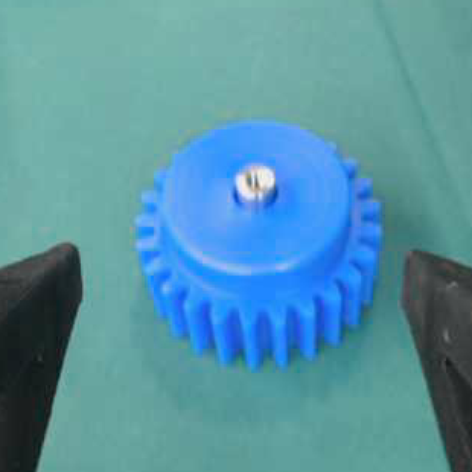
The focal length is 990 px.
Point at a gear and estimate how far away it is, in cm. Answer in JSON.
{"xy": [259, 233], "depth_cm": 29.9}
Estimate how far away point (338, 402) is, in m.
0.32
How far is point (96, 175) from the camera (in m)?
0.37
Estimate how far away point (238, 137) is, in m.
0.32
